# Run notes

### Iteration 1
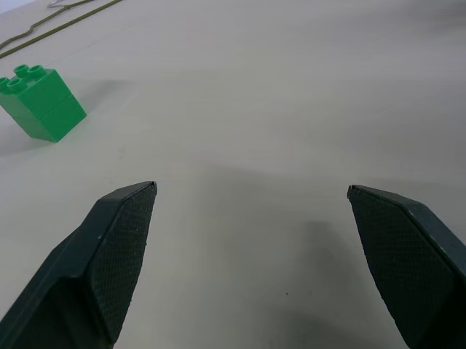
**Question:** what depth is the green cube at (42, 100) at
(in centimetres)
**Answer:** 20.0

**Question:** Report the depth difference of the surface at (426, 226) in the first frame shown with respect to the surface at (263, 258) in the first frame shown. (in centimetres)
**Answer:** -4.2


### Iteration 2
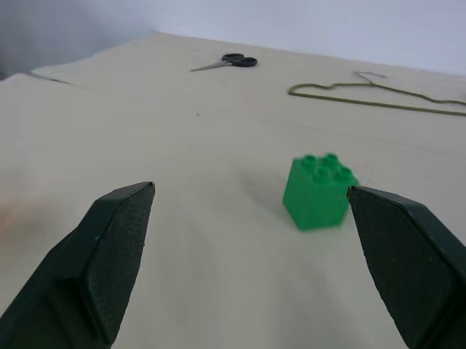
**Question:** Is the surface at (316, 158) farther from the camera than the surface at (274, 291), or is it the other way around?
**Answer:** surface at (316, 158)


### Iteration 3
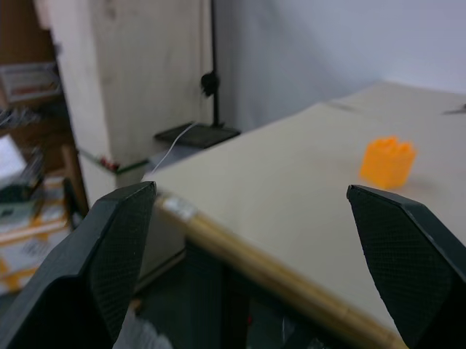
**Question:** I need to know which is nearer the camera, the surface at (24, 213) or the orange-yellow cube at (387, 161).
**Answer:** orange-yellow cube at (387, 161)

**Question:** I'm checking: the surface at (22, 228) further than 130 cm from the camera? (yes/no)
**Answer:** no

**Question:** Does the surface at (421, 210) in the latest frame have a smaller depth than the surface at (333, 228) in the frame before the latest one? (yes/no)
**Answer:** yes

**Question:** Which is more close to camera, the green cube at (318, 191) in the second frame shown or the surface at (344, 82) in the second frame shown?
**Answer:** green cube at (318, 191) in the second frame shown

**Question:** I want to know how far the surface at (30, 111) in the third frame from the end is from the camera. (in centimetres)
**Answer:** 19.5

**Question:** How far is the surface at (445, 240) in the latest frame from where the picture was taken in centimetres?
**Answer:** 6.5

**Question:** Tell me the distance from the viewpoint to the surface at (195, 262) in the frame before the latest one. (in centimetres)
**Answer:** 15.4

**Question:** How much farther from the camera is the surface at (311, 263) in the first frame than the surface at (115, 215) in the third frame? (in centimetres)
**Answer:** 3.2

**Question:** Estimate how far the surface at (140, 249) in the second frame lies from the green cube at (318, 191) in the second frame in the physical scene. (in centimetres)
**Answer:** 11.1

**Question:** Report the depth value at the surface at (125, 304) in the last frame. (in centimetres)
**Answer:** 7.5

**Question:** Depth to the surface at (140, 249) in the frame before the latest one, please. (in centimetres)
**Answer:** 8.8

